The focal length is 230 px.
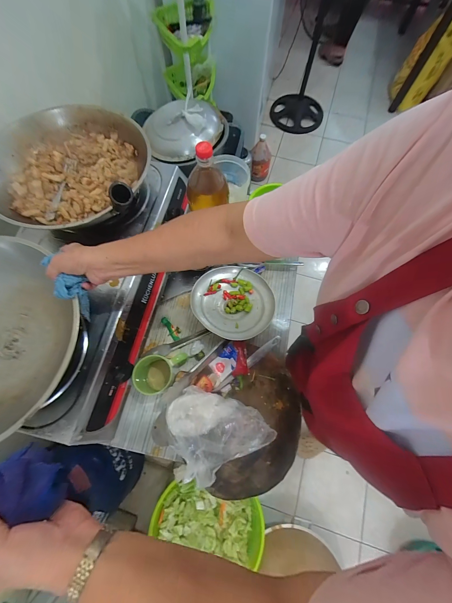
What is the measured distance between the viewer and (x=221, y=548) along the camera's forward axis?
886mm

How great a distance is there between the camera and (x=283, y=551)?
978 mm

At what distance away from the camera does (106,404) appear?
0.49 metres

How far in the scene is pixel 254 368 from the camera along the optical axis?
547mm

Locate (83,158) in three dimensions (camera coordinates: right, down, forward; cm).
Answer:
(-34.8, -34.9, 57.5)

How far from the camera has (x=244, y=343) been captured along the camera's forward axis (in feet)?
1.78

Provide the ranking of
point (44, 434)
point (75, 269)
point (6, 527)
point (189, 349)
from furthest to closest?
point (189, 349)
point (44, 434)
point (75, 269)
point (6, 527)

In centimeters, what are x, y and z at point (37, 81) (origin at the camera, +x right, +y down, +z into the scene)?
(-84.8, -98.7, 106.0)

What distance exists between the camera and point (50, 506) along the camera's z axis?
0.854 feet

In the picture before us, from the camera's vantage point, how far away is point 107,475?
0.83 metres

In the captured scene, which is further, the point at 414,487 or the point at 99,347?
the point at 99,347

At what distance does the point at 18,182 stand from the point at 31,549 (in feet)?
2.12

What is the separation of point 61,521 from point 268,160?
5.744 ft

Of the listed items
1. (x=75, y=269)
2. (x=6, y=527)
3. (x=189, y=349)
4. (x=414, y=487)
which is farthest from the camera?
(x=189, y=349)

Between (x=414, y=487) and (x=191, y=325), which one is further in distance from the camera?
(x=191, y=325)

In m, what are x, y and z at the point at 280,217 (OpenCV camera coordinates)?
(0.062, -0.095, 0.266)

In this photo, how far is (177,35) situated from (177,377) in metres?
1.26

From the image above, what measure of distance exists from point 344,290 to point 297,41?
2.26 m

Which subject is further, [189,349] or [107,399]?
[189,349]

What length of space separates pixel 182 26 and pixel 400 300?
1.24m

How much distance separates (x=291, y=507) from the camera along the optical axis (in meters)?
1.04

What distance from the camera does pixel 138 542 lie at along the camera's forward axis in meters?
0.25

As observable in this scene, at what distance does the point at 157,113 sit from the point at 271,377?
3.052 feet
